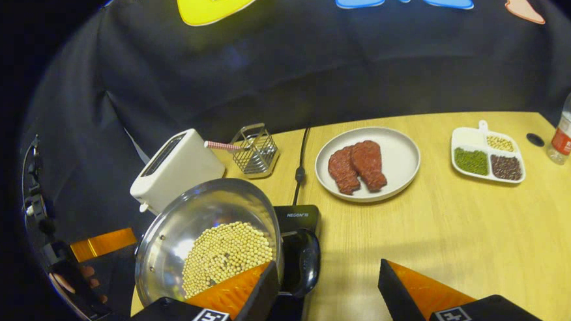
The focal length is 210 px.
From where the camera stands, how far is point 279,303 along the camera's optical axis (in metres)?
0.192

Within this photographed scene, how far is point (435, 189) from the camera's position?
0.283 metres

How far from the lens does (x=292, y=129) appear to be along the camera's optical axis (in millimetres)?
615

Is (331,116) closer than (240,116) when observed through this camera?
Yes

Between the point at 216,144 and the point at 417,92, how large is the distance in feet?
1.663

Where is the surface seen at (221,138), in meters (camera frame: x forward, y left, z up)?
(0.709, 0.225, 0.090)

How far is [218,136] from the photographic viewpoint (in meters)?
0.705

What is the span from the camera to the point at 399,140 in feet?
1.269

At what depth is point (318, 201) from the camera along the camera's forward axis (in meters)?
0.370

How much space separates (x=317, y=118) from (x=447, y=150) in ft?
1.157

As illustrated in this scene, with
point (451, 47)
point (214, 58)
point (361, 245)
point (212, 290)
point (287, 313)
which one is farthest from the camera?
point (214, 58)

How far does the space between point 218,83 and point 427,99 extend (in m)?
0.587

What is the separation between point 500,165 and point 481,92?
288mm

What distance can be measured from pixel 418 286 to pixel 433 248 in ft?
0.639

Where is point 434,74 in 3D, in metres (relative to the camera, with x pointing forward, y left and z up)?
(0.388, -0.355, 0.264)

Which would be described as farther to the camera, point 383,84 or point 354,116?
point 354,116

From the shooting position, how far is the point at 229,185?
296mm

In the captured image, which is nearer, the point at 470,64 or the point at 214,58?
the point at 470,64

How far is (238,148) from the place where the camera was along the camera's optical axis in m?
0.452

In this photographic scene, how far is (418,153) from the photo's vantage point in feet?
1.058

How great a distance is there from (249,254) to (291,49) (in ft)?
1.654

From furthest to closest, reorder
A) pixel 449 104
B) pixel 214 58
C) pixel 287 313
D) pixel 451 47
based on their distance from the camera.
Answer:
pixel 214 58
pixel 449 104
pixel 451 47
pixel 287 313

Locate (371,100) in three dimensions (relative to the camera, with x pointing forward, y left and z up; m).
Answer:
(0.494, -0.217, 0.184)
